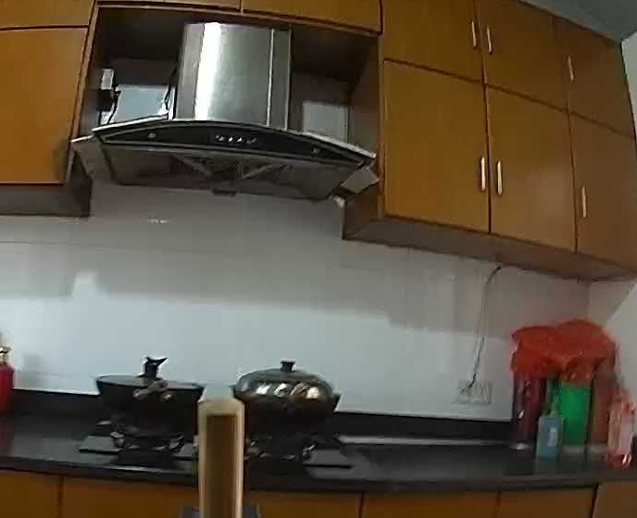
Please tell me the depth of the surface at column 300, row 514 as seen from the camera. Around 129.2 centimetres.
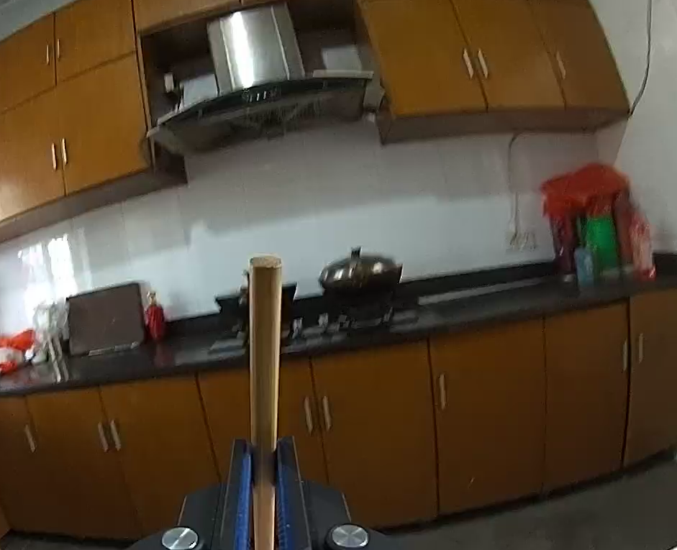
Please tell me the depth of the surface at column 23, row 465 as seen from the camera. Around 136.1 centimetres.
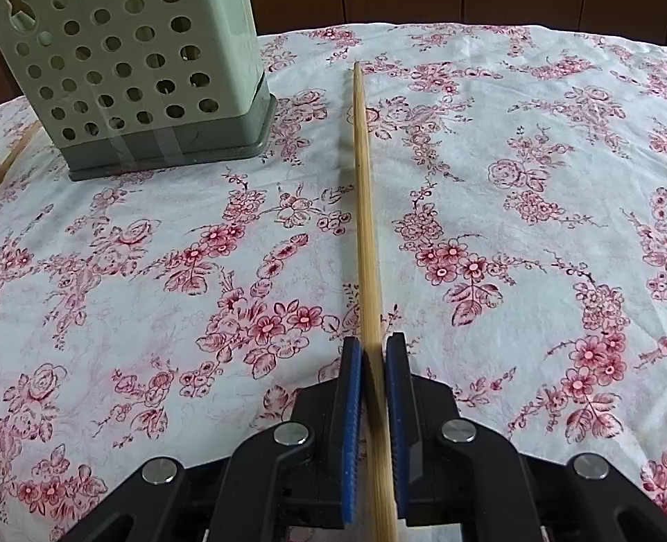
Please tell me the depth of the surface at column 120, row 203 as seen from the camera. Around 19.6 centimetres.
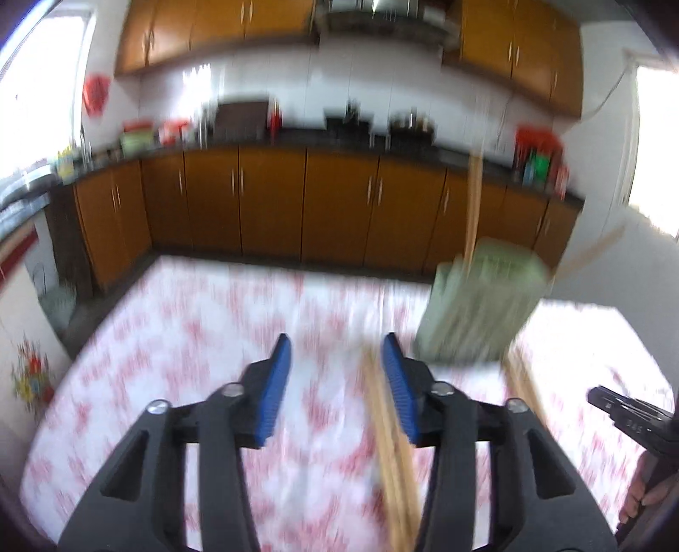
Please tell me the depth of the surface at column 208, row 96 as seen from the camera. Around 147.6 centimetres.
